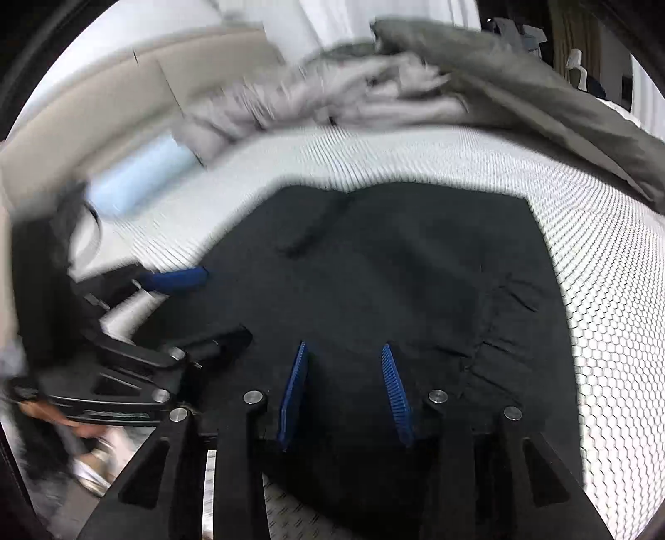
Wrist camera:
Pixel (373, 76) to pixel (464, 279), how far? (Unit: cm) approximately 63.3 centimeters
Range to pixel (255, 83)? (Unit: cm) approximately 72.2 centimeters
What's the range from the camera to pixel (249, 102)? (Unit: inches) approximately 25.8 inches
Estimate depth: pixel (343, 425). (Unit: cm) approximately 12.8 centimeters
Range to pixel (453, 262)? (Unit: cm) approximately 18.3 centimeters
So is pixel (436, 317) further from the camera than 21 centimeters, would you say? no
